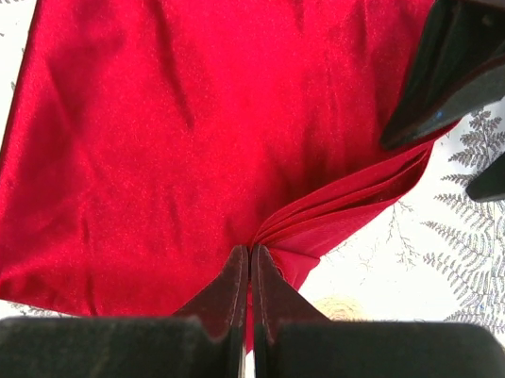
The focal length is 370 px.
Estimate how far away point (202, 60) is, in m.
0.204
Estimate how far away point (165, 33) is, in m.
0.200
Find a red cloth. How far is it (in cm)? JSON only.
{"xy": [198, 117], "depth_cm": 20.6}
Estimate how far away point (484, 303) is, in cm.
24.3
